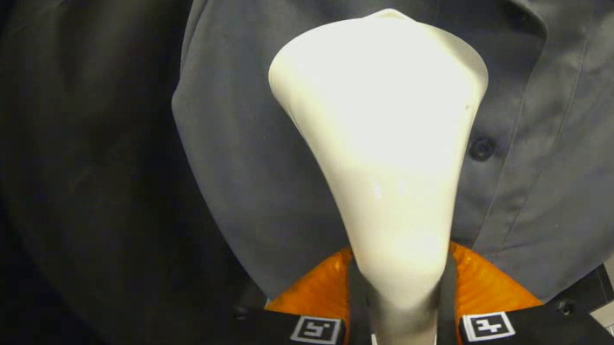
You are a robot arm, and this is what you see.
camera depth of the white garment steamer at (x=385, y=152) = 10.7 cm
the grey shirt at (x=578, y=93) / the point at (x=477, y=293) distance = 15.2 cm
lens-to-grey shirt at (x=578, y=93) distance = 10.9 cm
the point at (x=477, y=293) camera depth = 8.5 cm
